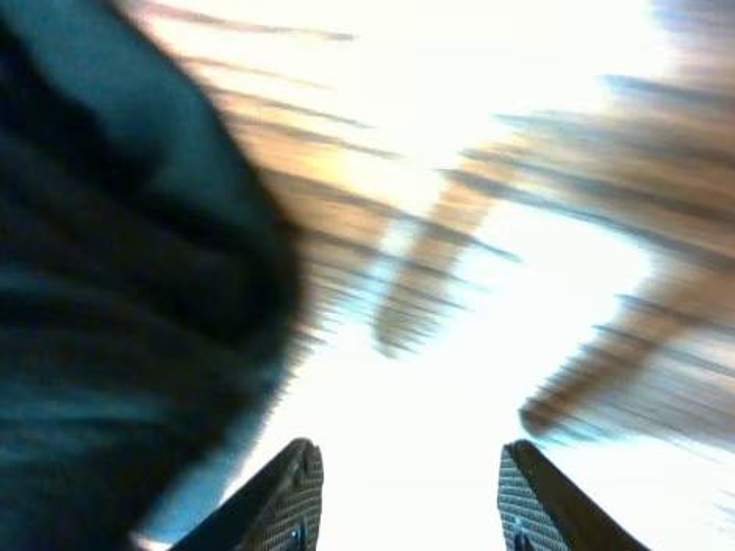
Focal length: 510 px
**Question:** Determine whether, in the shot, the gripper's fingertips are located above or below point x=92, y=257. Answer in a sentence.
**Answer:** In the shot, the gripper's fingertips are below point x=92, y=257.

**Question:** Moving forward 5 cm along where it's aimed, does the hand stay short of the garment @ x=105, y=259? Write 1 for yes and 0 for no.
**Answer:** 0

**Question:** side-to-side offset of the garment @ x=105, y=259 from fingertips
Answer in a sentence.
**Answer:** Measured left/right from the fingertips, the garment @ x=105, y=259 sits 6 cm to the left.

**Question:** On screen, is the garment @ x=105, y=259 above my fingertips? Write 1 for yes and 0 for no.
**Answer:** 1.

